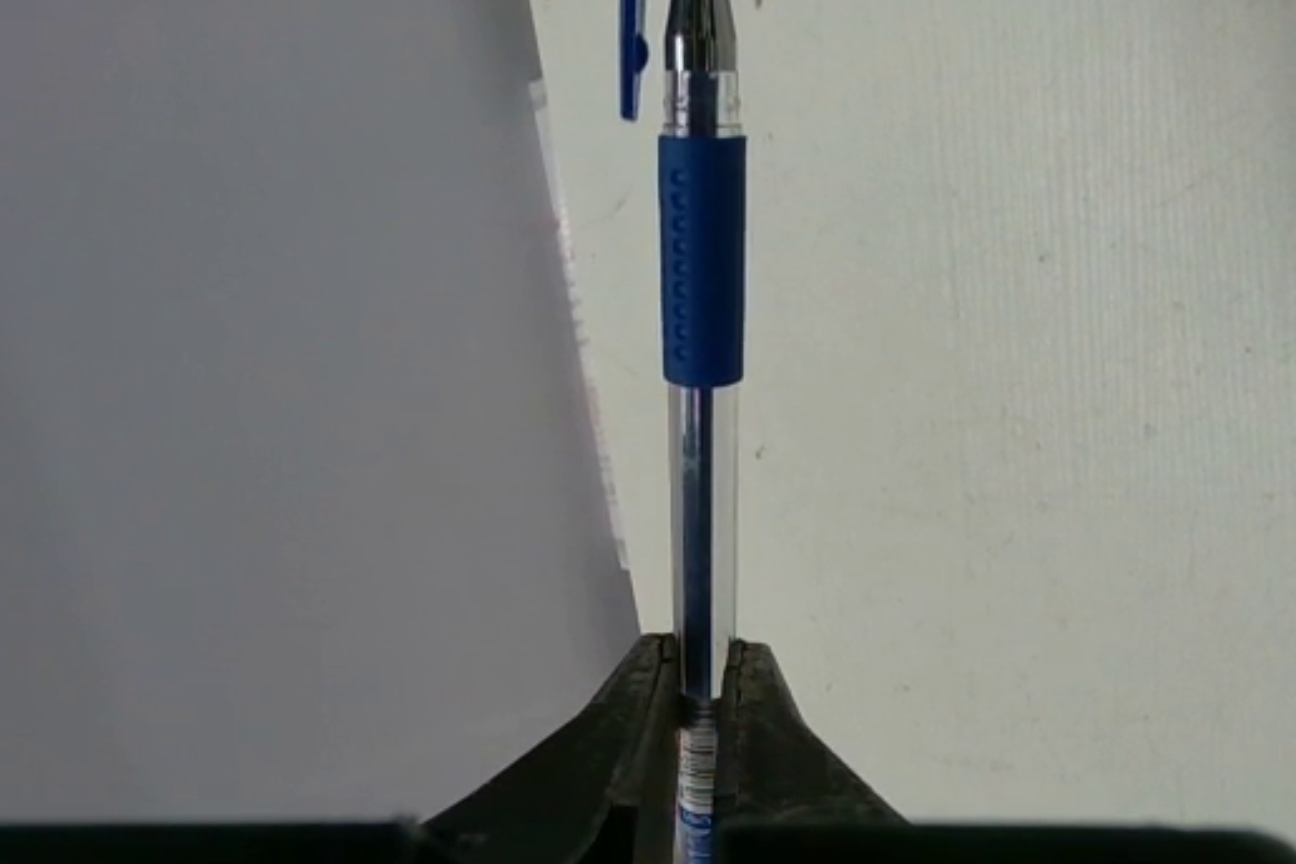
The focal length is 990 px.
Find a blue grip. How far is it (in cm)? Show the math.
Location: (702, 167)
Opposite edges: (702, 139), (702, 388)
Size in the image = 388 - 139 = 249 px
True size ≈ 2.9 cm
Depth = focal length · true size / size in the image = 990 · 2.9 / 249 = 11.5 cm
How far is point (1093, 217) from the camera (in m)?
0.32
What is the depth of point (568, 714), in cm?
69.1
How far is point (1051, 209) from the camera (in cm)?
33.2
